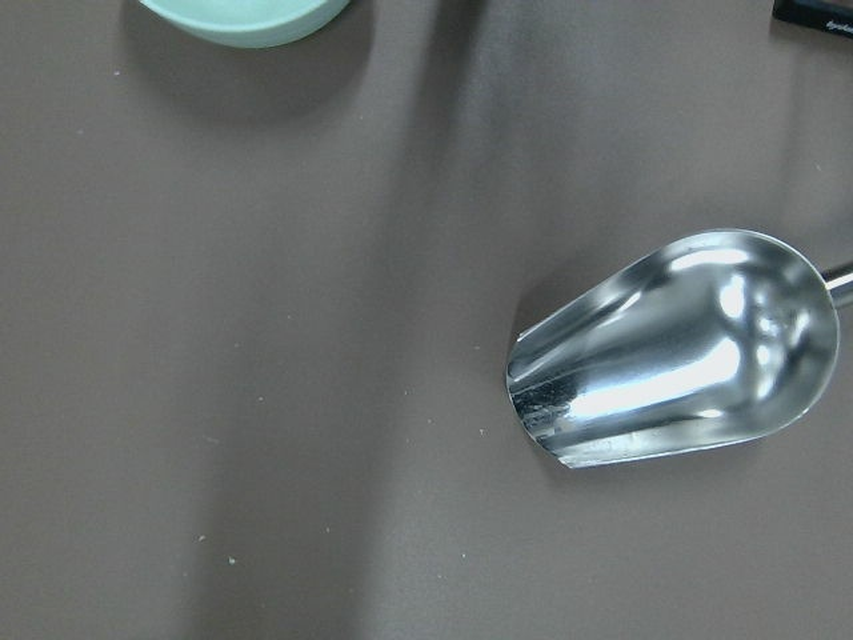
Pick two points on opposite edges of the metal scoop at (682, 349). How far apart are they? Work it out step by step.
True span ≈ 9.8 cm
Endpoints: (665, 245), (700, 449)
Span in pixels = sqrt((700 - 665)^2 + (449 - 245)^2) = 207 px
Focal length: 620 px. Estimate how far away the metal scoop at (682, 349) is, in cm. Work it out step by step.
Depth = focal length * true span / span in pixels = 620 * 9.8 / 207 = 29.4 cm
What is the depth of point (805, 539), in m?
0.316
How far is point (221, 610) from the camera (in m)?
0.314
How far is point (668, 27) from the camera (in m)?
0.328
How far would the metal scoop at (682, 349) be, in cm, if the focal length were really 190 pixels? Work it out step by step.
Depth = focal length * true span / span in pixels = 190 * 9.8 / 207 = 9.0 cm
